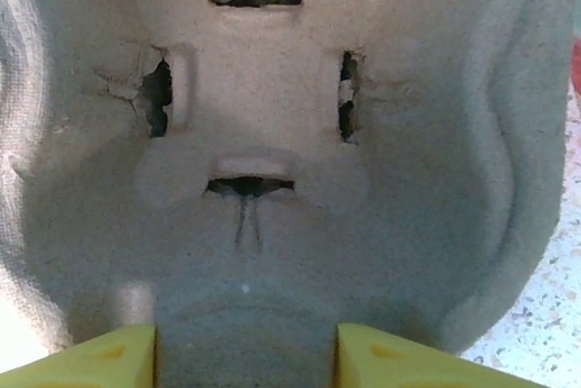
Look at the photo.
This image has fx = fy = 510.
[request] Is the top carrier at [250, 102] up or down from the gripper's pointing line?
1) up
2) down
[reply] 1)
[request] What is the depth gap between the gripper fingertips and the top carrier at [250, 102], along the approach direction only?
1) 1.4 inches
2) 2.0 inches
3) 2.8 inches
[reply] 2)
